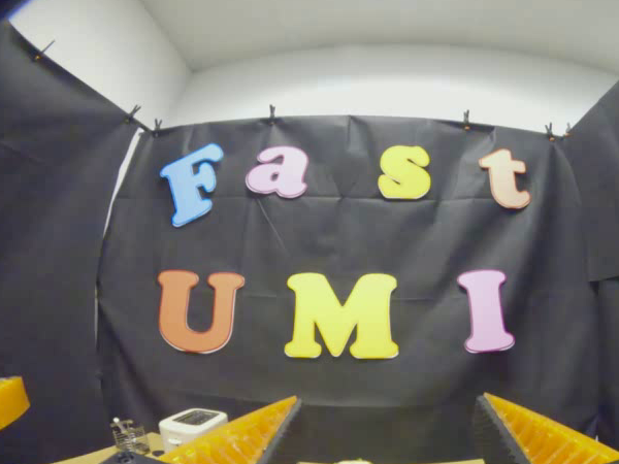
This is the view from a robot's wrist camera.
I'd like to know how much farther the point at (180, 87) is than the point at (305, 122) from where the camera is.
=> 95.1 cm farther.
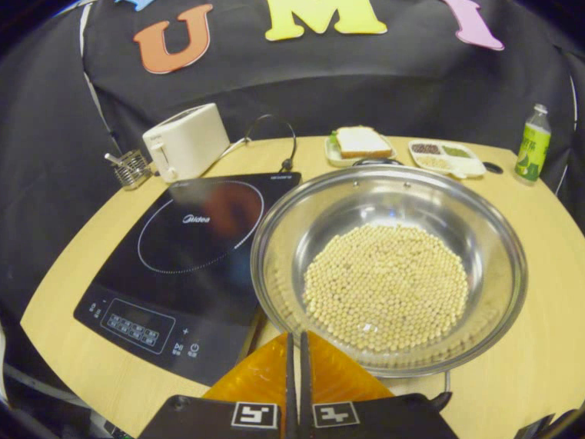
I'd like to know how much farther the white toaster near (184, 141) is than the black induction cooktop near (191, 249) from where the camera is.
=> 18.3 cm farther.
